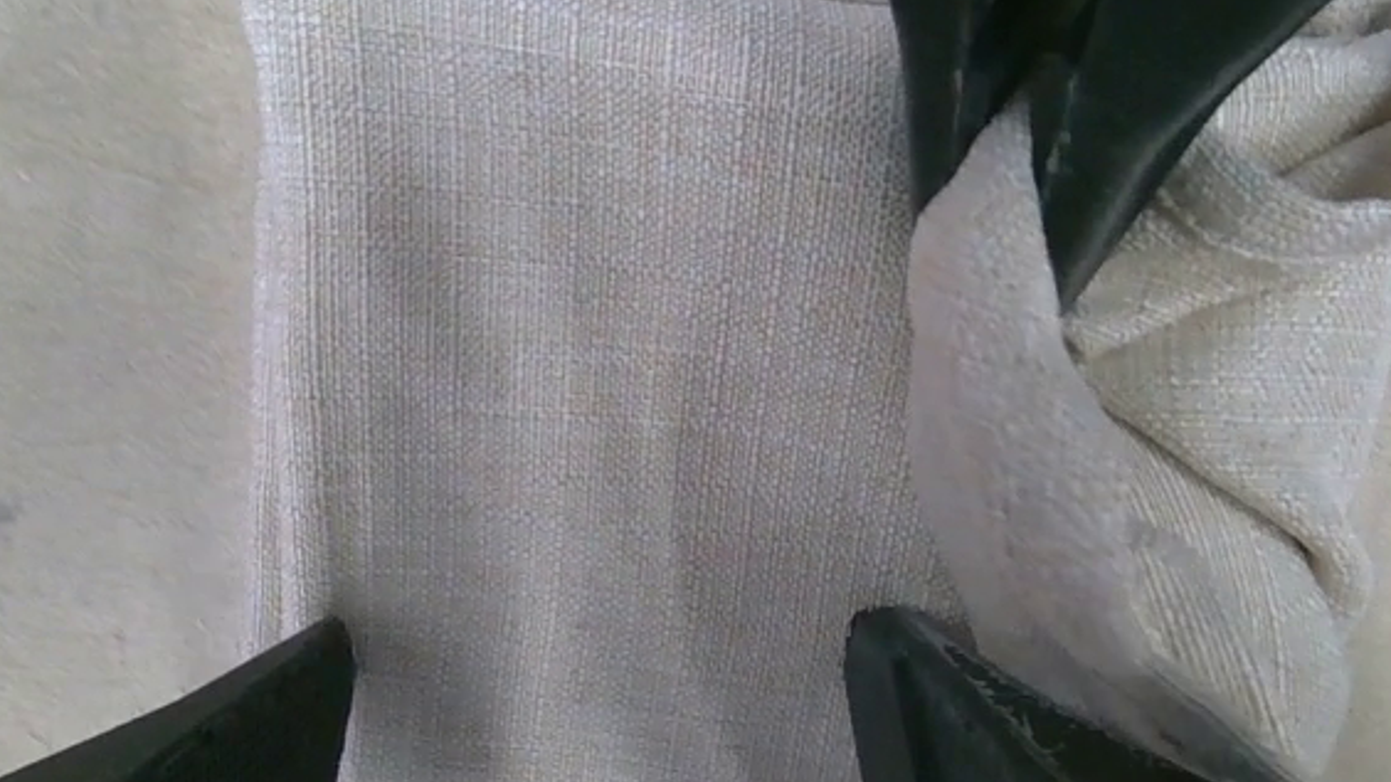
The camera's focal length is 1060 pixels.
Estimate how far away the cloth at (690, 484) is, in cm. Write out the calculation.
Actual size: about 14.4 cm
Edge pixels: (257, 486), (1345, 481)
Apparent size = sqrt((1345 - 257)^2 + (486 - 481)^2) = 1088 px
Depth = focal length * actual size / apparent size = 1060 * 14.4 / 1088 = 14.0 cm
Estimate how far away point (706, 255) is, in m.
0.14
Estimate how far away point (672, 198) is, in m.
0.14
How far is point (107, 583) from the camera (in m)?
0.15
